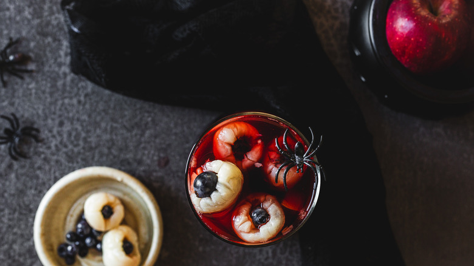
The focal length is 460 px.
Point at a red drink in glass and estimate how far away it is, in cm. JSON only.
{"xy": [254, 173], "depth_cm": 29.4}
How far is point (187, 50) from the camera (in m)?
0.382
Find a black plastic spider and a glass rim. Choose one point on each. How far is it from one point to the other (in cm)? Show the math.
Black plastic spider: at (298, 158), depth ≈ 27.6 cm
Glass rim: at (222, 121), depth ≈ 29.2 cm
Gap across the image ≈ 5.1 cm
Depth gap = 29.2 − 27.6 = 1.6 cm
Straight-line distance = √(gap across the image² + depth gap²) = √(5.1² + 1.6²) = 5.3 cm
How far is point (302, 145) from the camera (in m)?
0.285
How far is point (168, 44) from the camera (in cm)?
39.2
